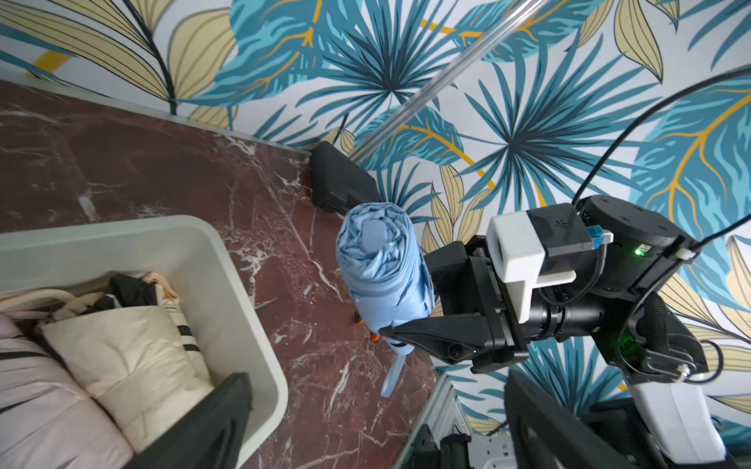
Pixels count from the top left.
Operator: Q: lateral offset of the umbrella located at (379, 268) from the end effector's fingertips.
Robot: Right: 0.3 cm.
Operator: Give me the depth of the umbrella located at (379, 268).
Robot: 14.2 cm.
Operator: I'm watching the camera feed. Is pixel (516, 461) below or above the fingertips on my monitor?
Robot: Below.
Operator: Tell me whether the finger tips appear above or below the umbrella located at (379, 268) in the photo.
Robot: Below.
